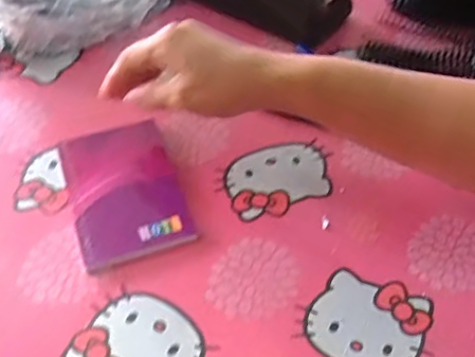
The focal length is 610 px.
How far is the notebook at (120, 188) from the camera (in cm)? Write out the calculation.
Opposite edges: (103, 130), (144, 257)
True size ~ 10.3 cm
Size in pixels = sqrt((144 - 103)**2 + (257 - 130)**2) = 133 px
Distance from the camera = focal length * true size / size in pixels = 610 * 10.3 / 133 = 47.2 cm
